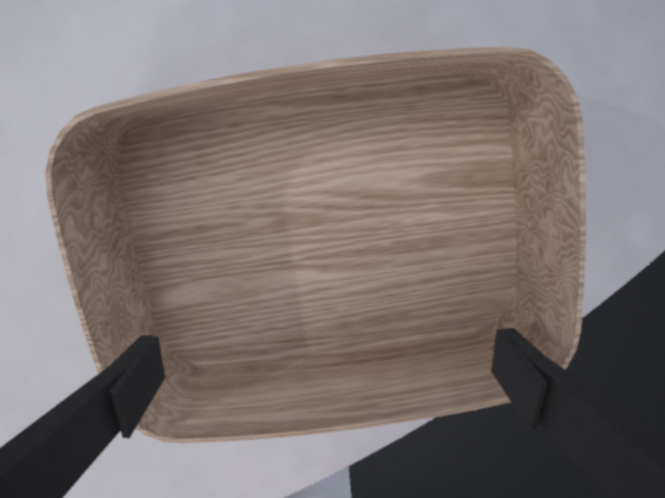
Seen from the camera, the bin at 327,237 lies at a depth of 11.3 inches.
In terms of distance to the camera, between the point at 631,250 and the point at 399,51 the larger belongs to the point at 631,250.
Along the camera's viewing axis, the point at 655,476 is 2.6 inches out.
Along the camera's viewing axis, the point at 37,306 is 11.7 inches out.
